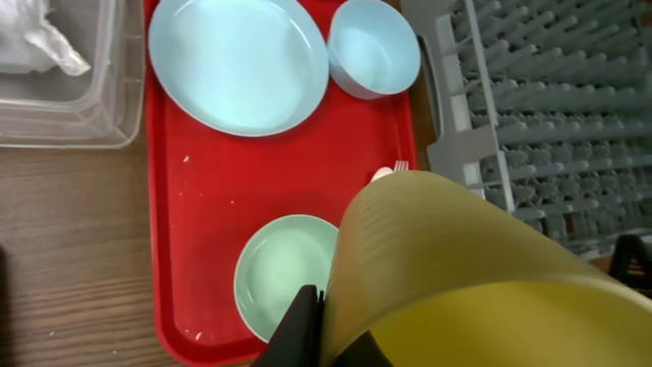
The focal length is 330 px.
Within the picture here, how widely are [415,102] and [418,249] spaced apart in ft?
1.336

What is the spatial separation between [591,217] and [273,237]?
51.0 centimetres

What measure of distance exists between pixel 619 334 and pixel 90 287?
1.122 ft

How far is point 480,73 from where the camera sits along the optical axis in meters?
0.362

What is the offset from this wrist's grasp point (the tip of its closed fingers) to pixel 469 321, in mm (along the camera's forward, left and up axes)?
(20, -51, -15)

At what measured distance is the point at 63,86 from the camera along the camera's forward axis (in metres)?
0.294

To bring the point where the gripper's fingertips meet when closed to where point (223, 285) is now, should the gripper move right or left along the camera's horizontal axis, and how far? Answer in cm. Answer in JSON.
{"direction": "left", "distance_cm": 9.8}

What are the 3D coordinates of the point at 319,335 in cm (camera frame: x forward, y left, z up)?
(7.3, 0.2, -3.4)

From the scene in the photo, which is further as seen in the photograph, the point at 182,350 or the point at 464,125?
the point at 464,125

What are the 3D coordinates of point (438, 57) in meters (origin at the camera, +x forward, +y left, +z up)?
(0.416, -0.141, 0.160)

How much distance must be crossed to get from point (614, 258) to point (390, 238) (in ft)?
1.022

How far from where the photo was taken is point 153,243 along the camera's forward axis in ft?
0.951

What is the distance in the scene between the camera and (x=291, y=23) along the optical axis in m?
0.384

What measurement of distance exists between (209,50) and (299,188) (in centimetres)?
17.3

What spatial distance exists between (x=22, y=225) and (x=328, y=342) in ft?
1.056

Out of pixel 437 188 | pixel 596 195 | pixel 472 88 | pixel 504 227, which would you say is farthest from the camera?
pixel 596 195

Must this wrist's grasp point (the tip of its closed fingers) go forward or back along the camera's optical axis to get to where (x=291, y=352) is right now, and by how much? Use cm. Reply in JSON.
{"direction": "back", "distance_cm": 3.6}

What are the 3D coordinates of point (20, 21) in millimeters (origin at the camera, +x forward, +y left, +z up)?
(251, 234, 124)

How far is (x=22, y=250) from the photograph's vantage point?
266 mm

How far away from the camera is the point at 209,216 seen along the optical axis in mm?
322

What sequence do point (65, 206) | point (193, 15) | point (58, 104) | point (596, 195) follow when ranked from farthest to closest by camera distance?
point (596, 195) → point (193, 15) → point (65, 206) → point (58, 104)

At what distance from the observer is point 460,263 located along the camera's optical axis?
0.062 meters

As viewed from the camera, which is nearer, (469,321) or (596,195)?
(469,321)

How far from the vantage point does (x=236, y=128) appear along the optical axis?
0.337 m

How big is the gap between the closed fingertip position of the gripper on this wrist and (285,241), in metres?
0.251

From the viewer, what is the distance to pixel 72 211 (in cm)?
28.3

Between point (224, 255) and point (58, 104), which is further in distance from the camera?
point (224, 255)
